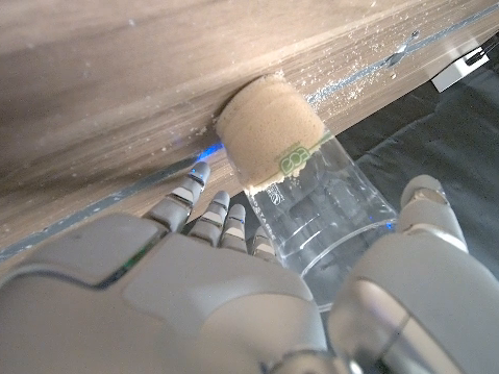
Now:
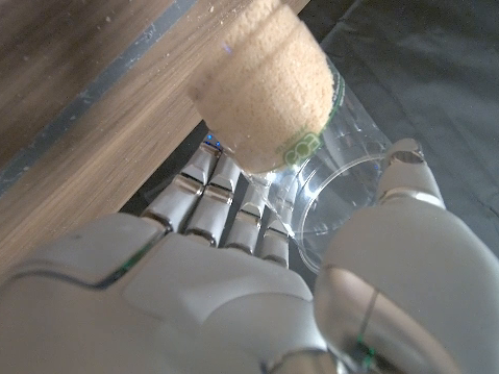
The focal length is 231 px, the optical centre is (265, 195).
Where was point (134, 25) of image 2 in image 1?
[186, 150]
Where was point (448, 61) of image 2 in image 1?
[464, 215]
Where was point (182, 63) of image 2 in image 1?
[219, 169]
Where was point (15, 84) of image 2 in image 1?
[53, 191]
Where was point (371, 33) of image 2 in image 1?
[394, 171]
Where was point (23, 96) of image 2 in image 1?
[57, 197]
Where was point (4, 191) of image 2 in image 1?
out of view
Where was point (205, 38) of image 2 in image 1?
hidden
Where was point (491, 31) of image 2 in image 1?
out of view
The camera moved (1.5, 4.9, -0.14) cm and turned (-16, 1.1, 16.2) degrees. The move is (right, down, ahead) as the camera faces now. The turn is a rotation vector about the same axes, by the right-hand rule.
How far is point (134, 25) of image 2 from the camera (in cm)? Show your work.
Same point in image 1: (186, 150)
Lens distortion: small, but non-square pixels can throw off triangulation
Depth by eye ≈ 15.8 cm
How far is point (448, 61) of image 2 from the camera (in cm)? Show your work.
Same point in image 1: (464, 215)
Lens distortion: small, but non-square pixels can throw off triangulation
Depth by eye ≈ 57.5 cm
